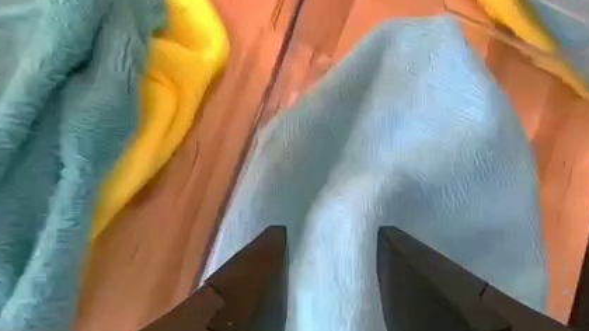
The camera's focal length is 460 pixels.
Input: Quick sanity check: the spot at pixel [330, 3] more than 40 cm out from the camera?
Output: nope
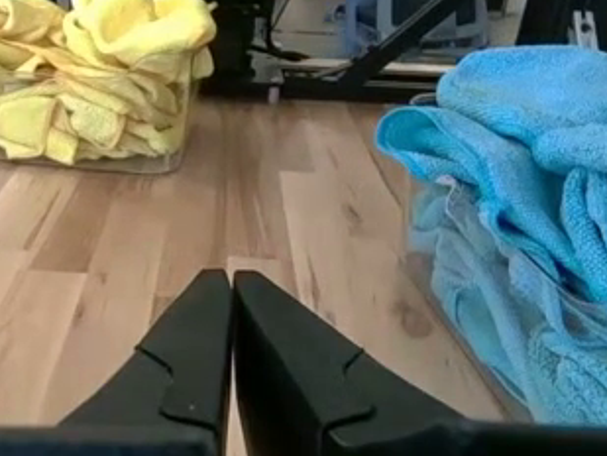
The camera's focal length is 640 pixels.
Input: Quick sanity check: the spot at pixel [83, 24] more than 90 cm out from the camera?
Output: nope
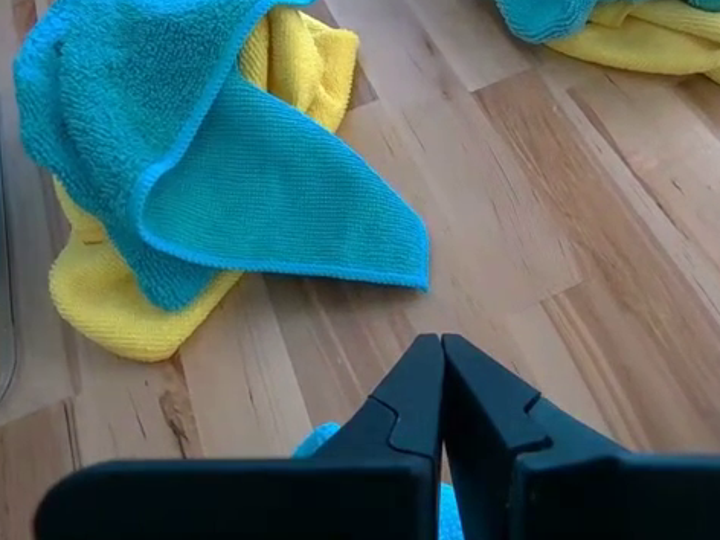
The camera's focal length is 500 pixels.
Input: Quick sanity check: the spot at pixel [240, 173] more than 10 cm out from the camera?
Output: yep
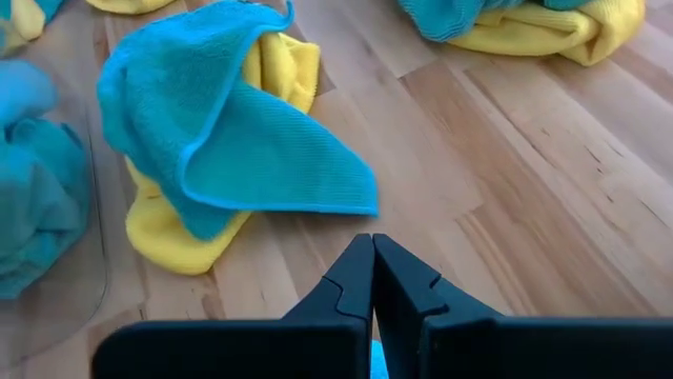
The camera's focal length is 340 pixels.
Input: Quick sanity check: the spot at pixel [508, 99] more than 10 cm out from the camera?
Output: yep
